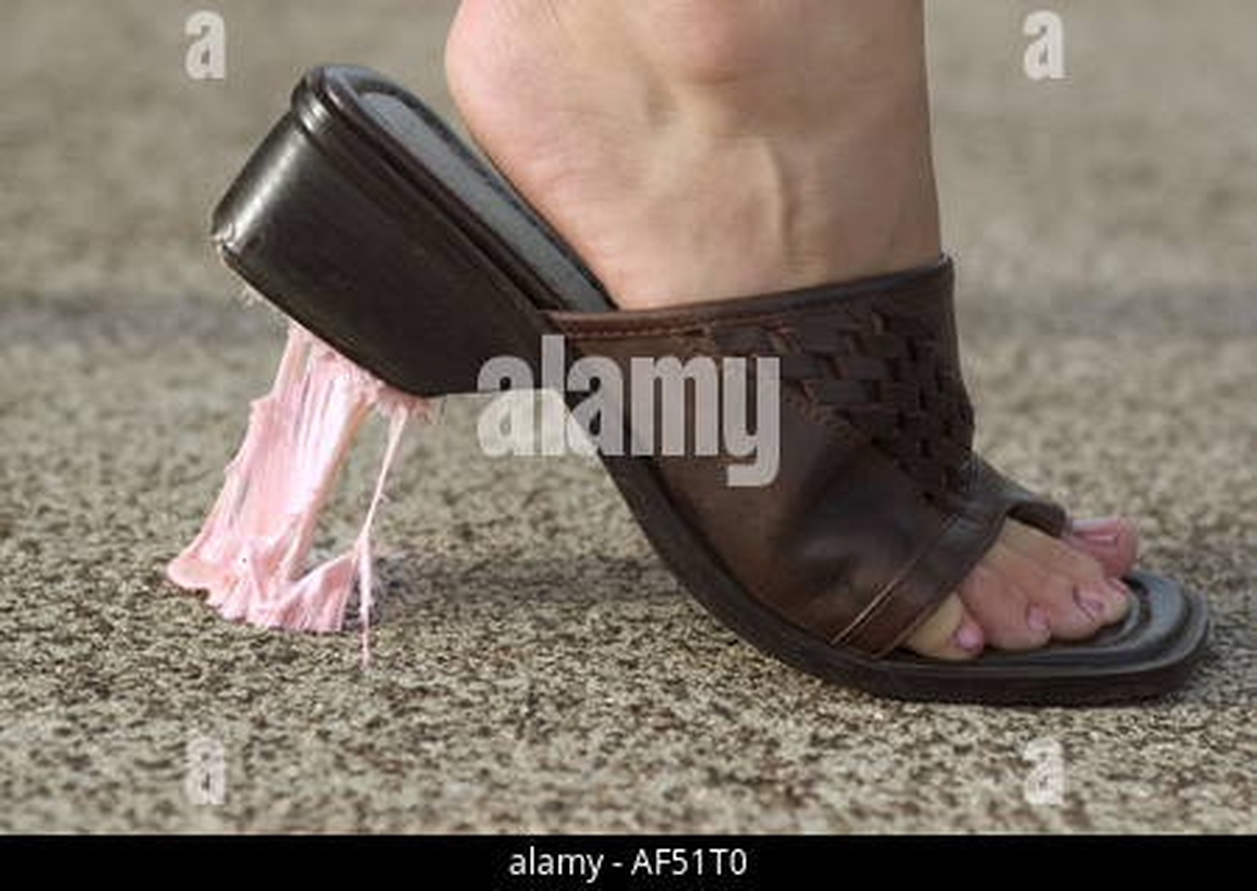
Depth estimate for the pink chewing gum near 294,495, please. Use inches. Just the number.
24.0
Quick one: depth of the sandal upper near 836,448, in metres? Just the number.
0.571
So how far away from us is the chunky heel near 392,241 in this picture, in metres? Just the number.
0.583
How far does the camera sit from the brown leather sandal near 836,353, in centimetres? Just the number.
57.2
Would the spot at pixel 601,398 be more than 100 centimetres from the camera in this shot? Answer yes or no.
no
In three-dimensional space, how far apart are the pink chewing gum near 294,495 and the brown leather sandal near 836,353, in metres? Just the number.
0.135
